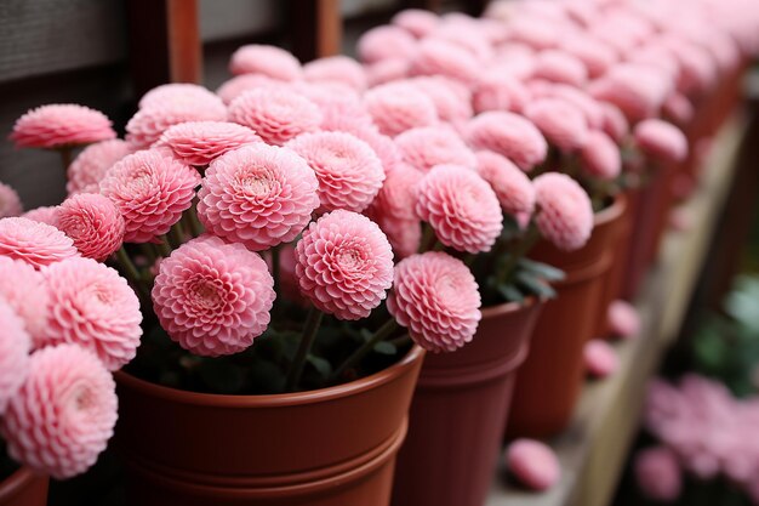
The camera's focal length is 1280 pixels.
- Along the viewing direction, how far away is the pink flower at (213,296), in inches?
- 20.7 in
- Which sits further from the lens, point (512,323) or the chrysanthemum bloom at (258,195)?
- Point (512,323)
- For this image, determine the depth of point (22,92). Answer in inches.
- 27.5 in
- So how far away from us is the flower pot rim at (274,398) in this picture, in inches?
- 21.8 in
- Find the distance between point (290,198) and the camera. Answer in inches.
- 21.1 in
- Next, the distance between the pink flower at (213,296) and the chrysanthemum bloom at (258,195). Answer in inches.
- 1.8 in
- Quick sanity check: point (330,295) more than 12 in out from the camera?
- Yes
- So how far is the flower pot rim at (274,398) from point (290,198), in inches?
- 3.5 in
